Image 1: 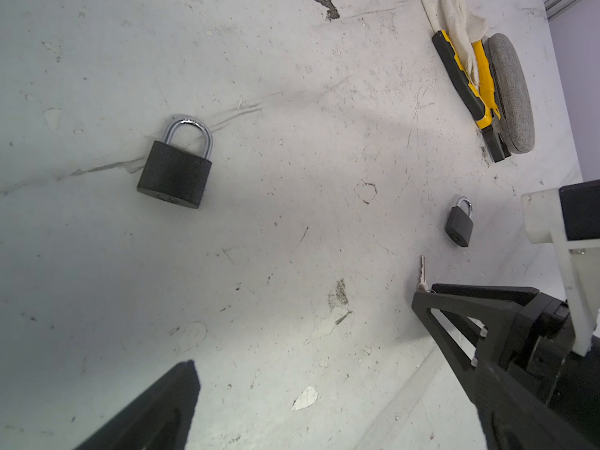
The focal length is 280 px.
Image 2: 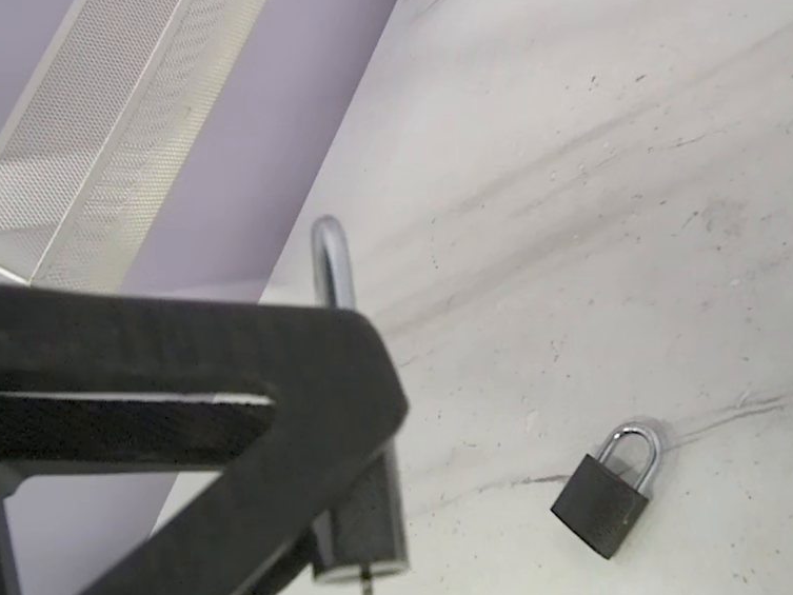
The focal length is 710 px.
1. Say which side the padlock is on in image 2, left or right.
right
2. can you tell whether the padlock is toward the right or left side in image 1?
left
